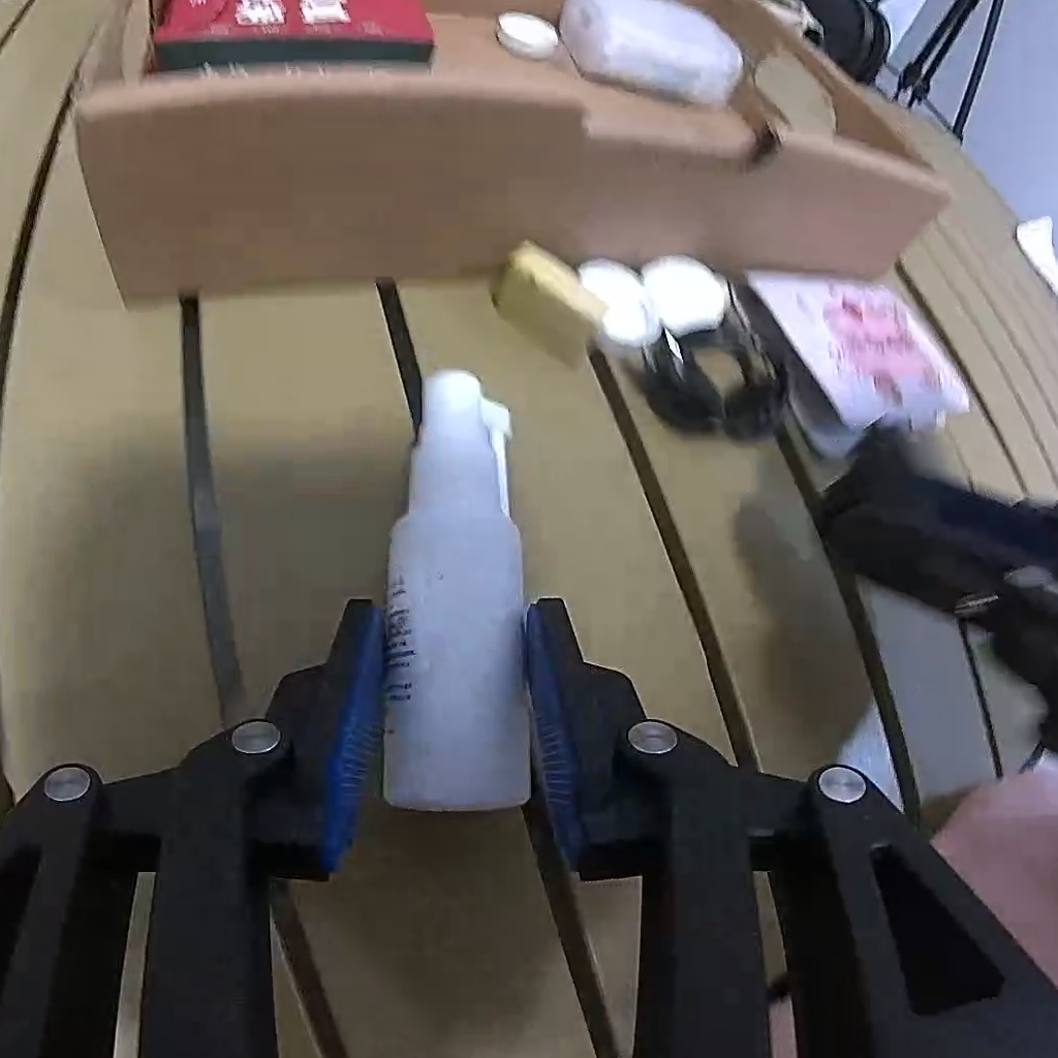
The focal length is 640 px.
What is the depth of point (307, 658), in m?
0.131
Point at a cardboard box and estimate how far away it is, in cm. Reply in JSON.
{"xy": [364, 173], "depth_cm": 14.2}
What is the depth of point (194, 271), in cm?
15.6
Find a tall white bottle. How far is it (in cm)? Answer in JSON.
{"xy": [456, 713], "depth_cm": 10.3}
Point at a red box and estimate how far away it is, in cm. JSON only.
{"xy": [238, 4], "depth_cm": 19.5}
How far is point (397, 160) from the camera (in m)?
0.141
